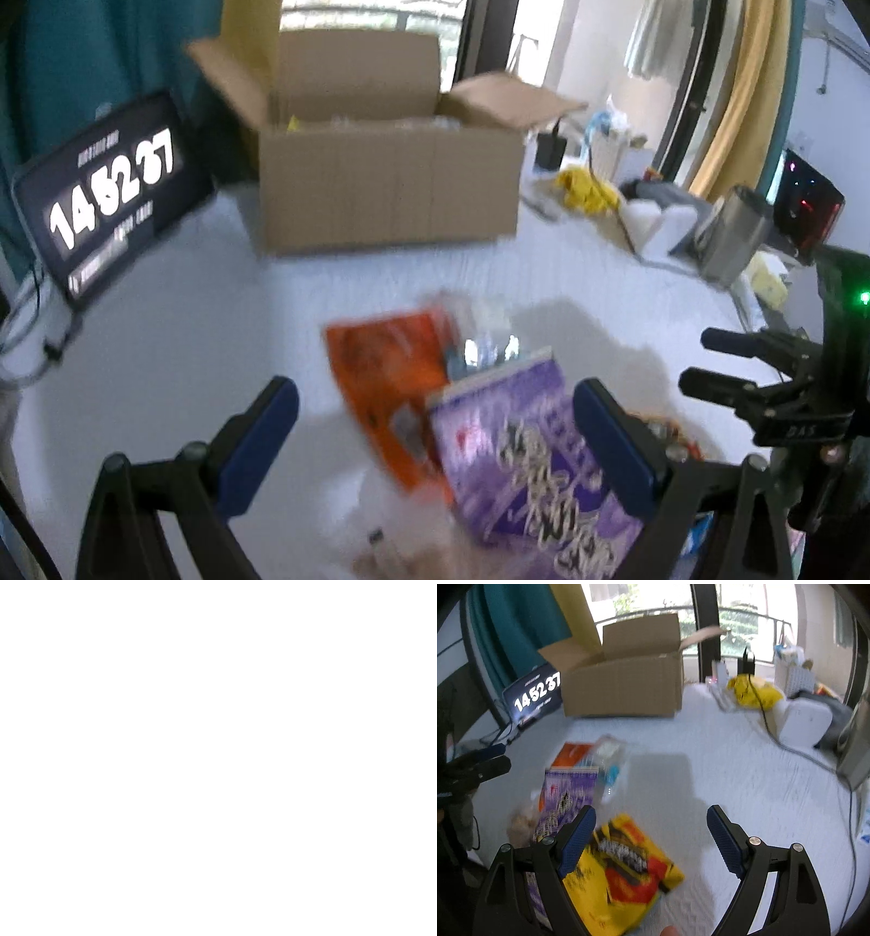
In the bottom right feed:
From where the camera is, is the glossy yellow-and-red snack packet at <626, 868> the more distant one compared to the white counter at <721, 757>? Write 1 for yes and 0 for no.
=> 0
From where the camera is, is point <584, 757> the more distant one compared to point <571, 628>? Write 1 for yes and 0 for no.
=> 0
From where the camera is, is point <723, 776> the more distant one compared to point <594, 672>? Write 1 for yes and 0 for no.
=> 0
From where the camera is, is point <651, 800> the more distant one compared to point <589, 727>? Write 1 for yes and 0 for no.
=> 0
